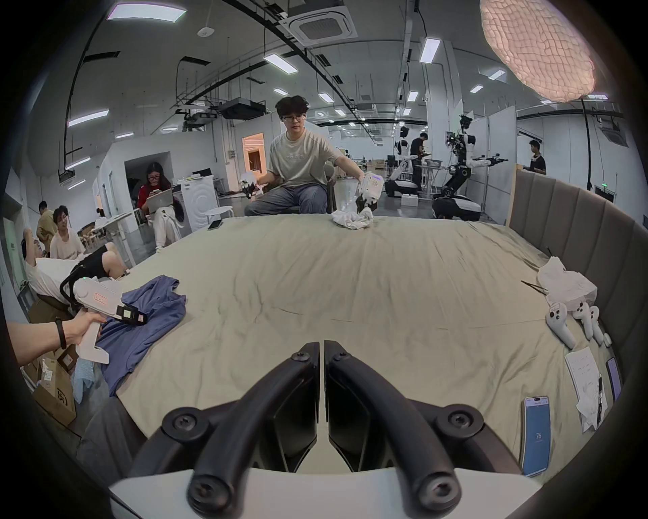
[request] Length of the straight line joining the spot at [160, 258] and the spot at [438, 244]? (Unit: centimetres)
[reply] 126.0
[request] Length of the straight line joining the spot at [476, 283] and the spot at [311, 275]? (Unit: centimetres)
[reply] 46.3
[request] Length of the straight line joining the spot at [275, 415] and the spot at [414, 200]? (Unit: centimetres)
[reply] 354.7
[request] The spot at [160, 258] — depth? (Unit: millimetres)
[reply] 739
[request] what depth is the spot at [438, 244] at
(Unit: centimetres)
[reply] 63.1
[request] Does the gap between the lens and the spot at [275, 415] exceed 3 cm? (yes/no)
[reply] Yes
